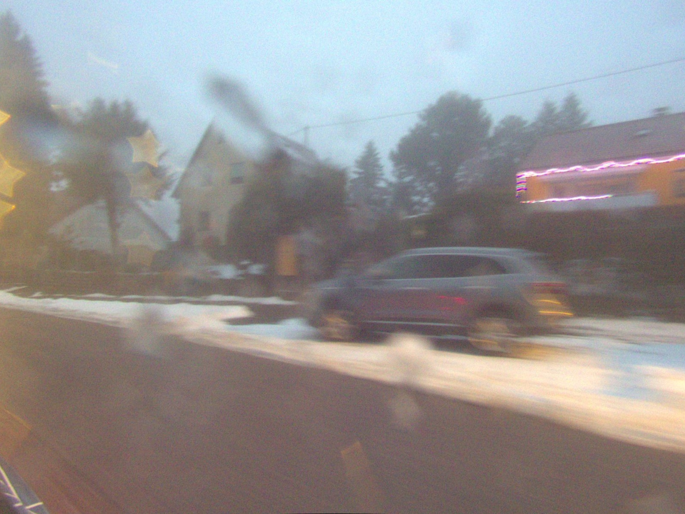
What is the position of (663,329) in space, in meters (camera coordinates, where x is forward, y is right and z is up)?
(8.20, 6.12, -1.33)

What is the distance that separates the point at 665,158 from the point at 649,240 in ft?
51.0

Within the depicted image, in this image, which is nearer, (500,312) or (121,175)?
(500,312)

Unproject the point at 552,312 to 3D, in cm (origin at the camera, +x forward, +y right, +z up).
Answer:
(609, 298, -77)

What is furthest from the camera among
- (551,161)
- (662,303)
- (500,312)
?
(551,161)

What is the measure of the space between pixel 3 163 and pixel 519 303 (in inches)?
1131

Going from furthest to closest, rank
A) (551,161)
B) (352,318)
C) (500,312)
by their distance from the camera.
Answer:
1. (551,161)
2. (352,318)
3. (500,312)

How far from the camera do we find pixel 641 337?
790cm

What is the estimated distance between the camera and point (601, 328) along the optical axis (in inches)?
352

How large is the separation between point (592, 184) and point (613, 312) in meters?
16.2

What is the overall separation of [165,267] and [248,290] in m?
5.70

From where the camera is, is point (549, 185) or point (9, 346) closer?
point (9, 346)

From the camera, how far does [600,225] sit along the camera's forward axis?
29.7 ft

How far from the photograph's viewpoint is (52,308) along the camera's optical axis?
13.4 m

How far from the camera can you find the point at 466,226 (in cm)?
1081

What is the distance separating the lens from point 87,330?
30.5ft

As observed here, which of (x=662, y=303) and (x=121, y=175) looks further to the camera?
(x=121, y=175)

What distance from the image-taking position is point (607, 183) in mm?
22204

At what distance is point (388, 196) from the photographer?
44.3 meters

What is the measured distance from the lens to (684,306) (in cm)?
839

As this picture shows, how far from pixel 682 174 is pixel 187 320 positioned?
2276 cm

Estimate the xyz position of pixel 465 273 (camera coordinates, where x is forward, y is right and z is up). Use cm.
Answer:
(659, 189, -24)

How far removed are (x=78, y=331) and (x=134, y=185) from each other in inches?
546
